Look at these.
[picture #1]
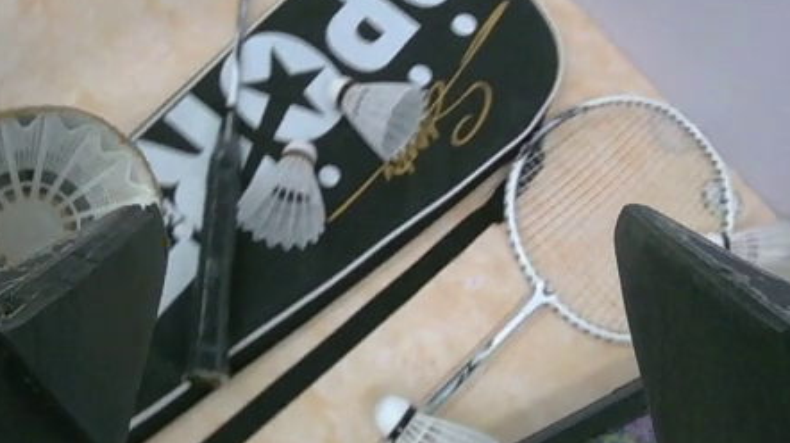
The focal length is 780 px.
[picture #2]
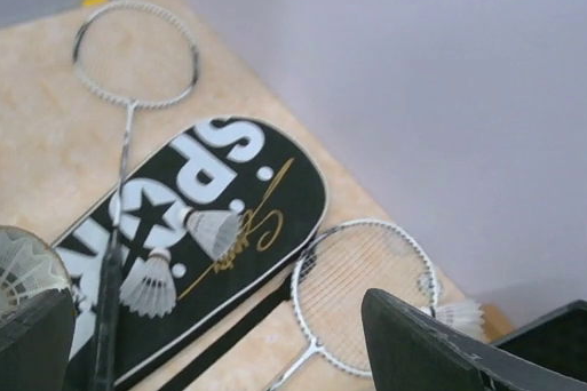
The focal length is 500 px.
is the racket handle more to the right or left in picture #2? left
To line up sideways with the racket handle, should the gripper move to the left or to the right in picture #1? left
